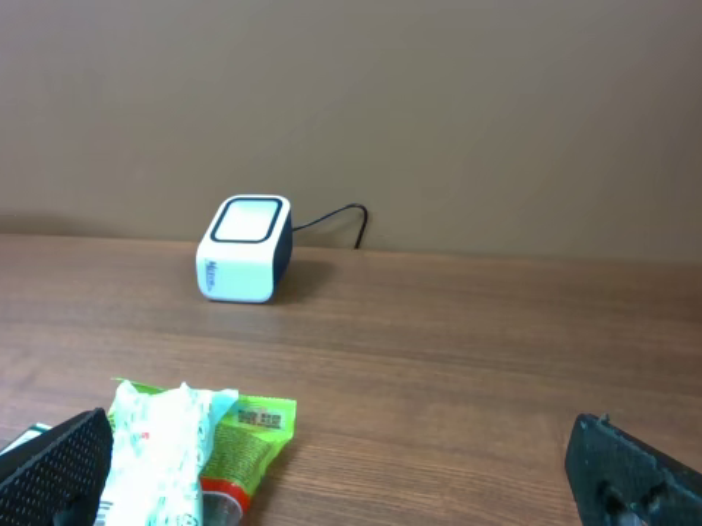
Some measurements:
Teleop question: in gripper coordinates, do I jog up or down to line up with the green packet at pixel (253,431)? Down
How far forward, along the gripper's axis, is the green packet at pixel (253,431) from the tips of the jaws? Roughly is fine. 17 cm
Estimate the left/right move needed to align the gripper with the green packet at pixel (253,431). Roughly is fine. Left 6 cm
